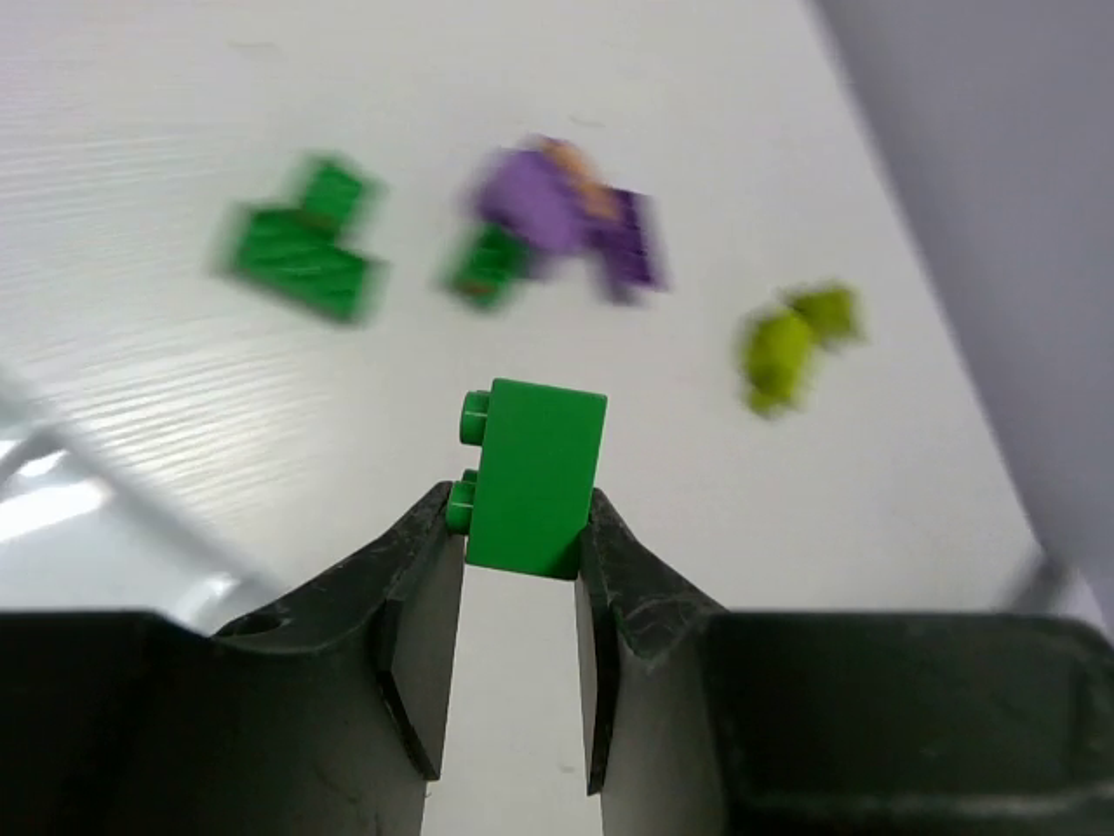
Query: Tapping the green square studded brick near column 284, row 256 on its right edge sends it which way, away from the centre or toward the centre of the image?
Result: Away from the centre
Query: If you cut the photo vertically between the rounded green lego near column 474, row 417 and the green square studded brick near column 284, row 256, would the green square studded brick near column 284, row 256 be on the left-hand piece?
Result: Yes
